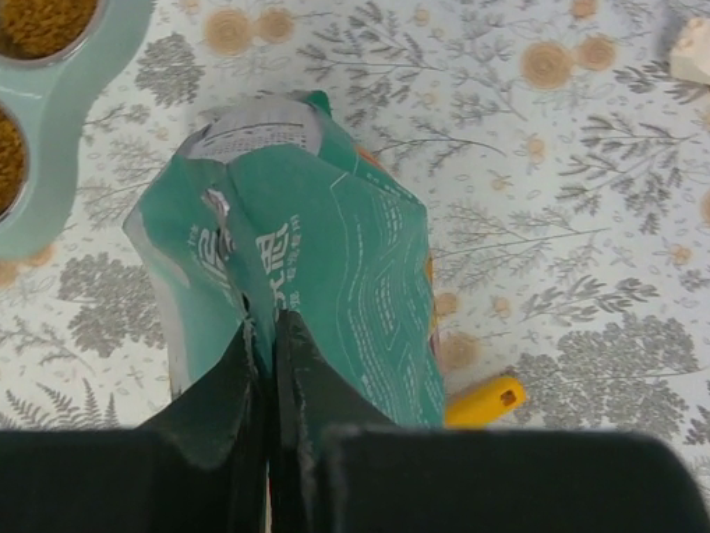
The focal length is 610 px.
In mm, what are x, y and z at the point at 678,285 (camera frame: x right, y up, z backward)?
(256, -15, -517)

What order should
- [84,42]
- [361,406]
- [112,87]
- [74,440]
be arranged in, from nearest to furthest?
[74,440]
[361,406]
[84,42]
[112,87]

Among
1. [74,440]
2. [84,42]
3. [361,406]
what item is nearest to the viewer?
[74,440]

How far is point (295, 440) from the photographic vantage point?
3.01 inches

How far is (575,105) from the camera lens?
51.0 cm

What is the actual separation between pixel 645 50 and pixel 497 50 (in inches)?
4.57

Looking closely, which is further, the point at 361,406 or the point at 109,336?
the point at 109,336

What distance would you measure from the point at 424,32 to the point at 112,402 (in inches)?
16.17

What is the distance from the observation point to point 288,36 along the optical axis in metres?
0.500

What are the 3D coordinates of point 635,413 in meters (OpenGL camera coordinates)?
(0.223, -0.118, -0.519)

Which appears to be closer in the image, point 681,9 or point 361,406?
point 361,406

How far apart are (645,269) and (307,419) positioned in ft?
1.621

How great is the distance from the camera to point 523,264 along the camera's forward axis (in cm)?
51.3

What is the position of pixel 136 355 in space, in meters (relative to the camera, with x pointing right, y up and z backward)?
(-0.190, -0.077, -0.504)

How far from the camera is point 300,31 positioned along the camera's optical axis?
1.641 feet

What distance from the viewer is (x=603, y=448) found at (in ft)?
0.117

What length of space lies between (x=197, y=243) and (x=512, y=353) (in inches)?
15.95

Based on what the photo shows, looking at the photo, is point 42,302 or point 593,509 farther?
point 42,302

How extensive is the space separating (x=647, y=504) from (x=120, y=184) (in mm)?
520

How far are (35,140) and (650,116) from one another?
1.611ft

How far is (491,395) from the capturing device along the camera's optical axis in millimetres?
493

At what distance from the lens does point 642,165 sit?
0.513 metres

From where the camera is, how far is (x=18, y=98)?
442 mm
